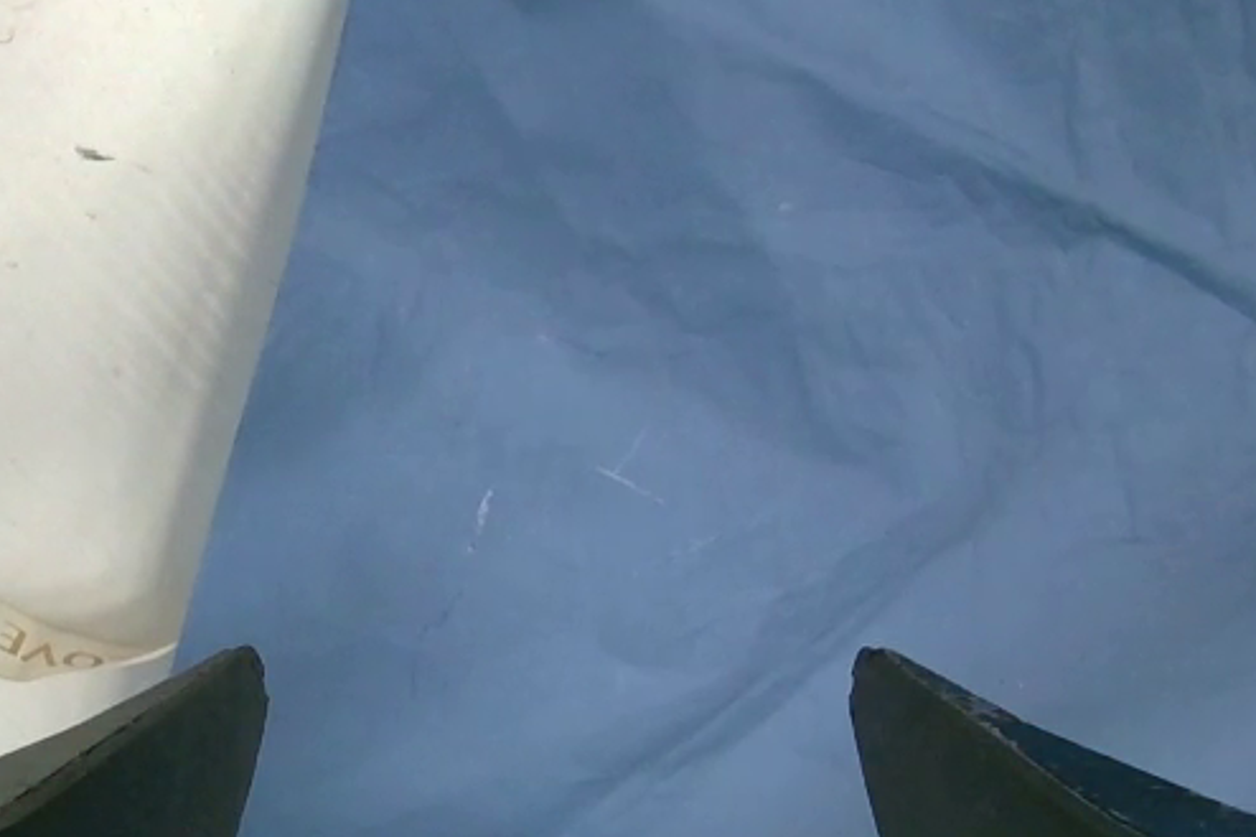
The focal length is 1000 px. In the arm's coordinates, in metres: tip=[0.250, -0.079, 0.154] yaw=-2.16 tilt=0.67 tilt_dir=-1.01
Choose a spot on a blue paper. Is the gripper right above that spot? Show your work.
Blue paper: at (776, 301)
Spot straight below the gripper: (412, 493)
Gap right in the picture: about 0.108 m
Gap up in the picture: about 0.049 m
Picture right, in the arm's axes = (cos(yaw), sin(yaw)) = (cos(-2.16), sin(-2.16)) = (-0.556, -0.831)
Picture up, in the arm's axes = (-sin(yaw), cos(yaw)) = (0.831, -0.556)
Move = gap right * picture right + gap up * picture up = 0.108 * (-0.556, -0.831) + 0.049 * (0.831, -0.556) = (-0.019, -0.117) m
Goal = tip + move = (0.250, -0.079) + (-0.019, -0.117) = (0.231, -0.196) m
Distance to move = sqrt((-0.019)^2 + (-0.117)^2) = 0.119 m
Lined up (within 0.02 m)? 0.119 >= 0.02, so no
